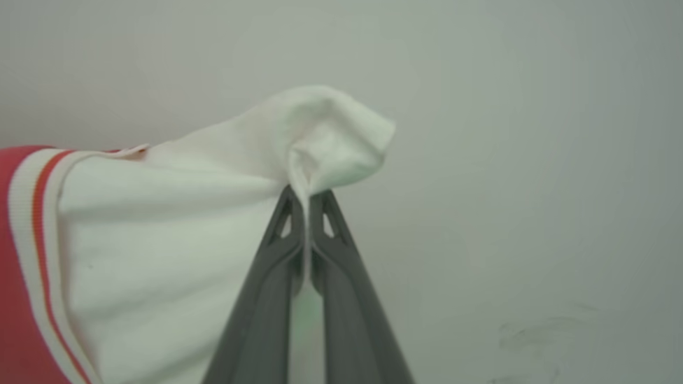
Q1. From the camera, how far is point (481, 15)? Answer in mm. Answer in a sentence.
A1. Point (481, 15) has a depth from the camera of 248 millimeters.

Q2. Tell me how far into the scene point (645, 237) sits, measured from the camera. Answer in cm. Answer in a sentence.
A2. Looking through the camera, point (645, 237) is about 35.1 centimeters away.

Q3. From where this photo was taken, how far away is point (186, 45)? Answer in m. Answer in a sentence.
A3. Measured from the camera, point (186, 45) is 0.238 meters away.

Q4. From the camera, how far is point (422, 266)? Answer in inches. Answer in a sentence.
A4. Relative to the camera, point (422, 266) sits at a depth of 14.7 inches.

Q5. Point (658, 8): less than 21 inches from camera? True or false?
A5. True

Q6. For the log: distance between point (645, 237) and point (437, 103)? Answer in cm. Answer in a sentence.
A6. Between point (645, 237) and point (437, 103), the distance is 25.3 centimeters.

